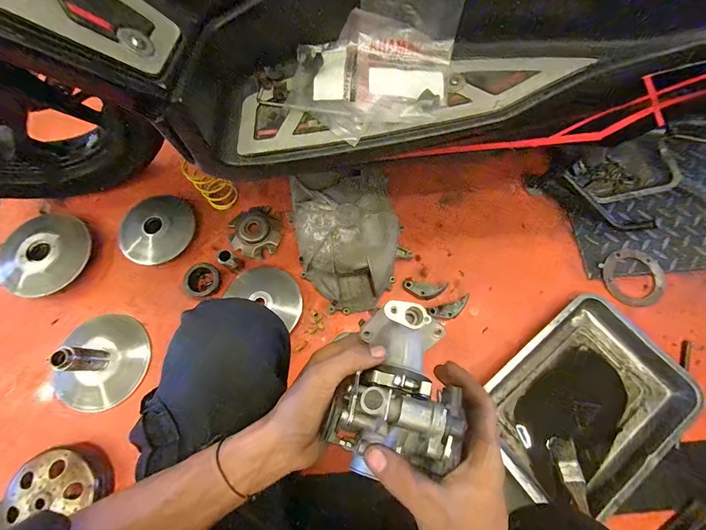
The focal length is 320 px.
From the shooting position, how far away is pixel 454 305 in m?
0.627

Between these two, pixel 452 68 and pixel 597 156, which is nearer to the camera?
pixel 452 68

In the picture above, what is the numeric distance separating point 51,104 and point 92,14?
0.577m

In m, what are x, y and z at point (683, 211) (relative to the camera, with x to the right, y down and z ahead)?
(0.723, -0.118, 0.706)

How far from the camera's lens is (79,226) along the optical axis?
0.689 metres

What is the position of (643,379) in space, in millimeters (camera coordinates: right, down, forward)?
(531, 210, 591)

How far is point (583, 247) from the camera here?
2.245 feet

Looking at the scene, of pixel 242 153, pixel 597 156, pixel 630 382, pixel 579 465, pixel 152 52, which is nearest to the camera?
pixel 152 52

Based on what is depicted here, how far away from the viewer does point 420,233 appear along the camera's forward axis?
2.292 ft

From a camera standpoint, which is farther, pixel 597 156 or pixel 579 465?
pixel 597 156

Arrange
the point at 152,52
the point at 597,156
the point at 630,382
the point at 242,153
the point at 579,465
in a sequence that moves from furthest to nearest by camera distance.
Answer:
the point at 597,156, the point at 630,382, the point at 579,465, the point at 242,153, the point at 152,52

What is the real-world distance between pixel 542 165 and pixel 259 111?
609 millimetres

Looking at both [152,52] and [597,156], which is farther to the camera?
[597,156]

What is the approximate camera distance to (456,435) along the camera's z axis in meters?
0.214

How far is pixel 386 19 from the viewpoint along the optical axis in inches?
13.49

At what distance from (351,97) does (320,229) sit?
11.71 inches

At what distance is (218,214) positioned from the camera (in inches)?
28.55

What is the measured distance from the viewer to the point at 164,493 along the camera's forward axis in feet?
0.824

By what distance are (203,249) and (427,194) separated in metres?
0.506

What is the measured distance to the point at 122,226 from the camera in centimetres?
68.2

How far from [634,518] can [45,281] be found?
46.32 inches

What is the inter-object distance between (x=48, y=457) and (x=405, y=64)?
832 millimetres

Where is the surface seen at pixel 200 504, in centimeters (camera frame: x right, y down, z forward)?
(-11.8, 18.6, 25.1)
